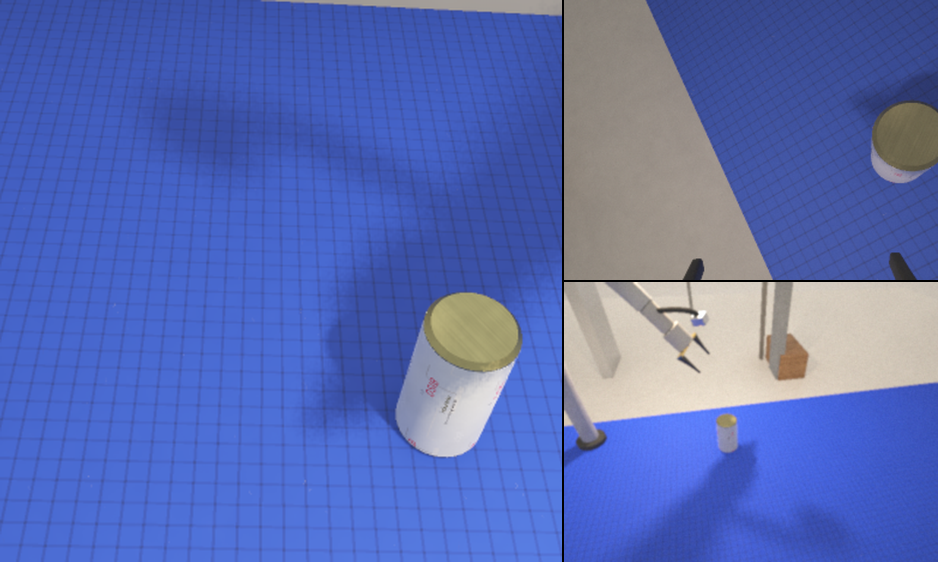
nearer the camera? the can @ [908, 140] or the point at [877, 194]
can @ [908, 140]
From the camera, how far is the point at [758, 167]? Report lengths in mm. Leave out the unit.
422
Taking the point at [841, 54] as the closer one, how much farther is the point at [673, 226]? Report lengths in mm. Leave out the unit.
770
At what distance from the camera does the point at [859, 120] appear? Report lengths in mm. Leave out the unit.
381
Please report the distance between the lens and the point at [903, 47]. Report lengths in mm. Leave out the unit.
380
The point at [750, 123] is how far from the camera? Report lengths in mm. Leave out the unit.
444
